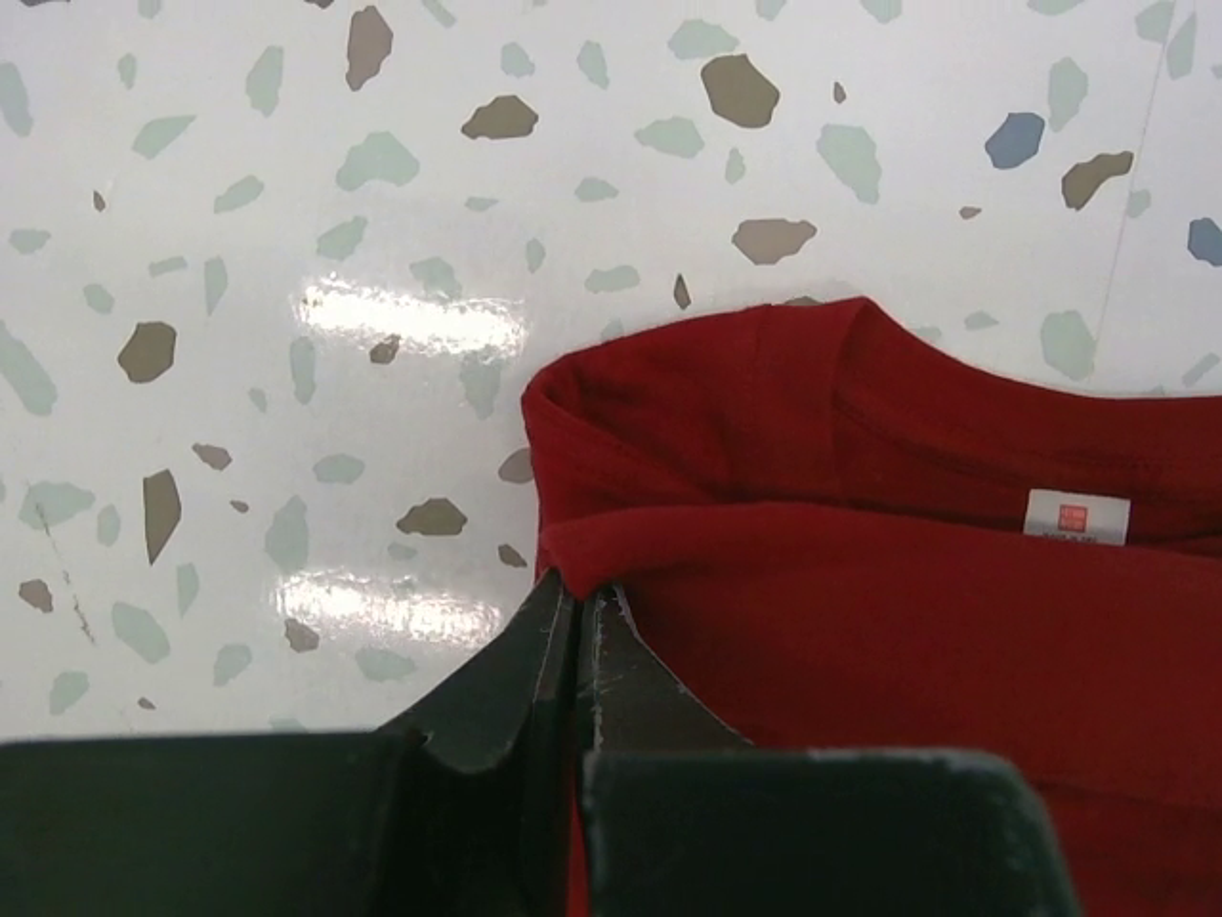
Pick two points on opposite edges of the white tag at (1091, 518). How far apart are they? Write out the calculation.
Actual size ≈ 2.6 cm
Edge pixels: (1027, 511), (1128, 523)
Apparent size = √((1128 − 1027)² + (523 − 511)²) = 102 px
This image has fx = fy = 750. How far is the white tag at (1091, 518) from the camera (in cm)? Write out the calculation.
Depth = focal length × actual size / apparent size = 750 × 2.6 / 102 = 19.1 cm
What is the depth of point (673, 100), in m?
0.190
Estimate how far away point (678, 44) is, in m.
0.189
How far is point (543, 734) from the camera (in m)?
0.077
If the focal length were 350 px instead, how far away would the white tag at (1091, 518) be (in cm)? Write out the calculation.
Depth = focal length × actual size / apparent size = 350 × 2.6 / 102 = 8.9 cm
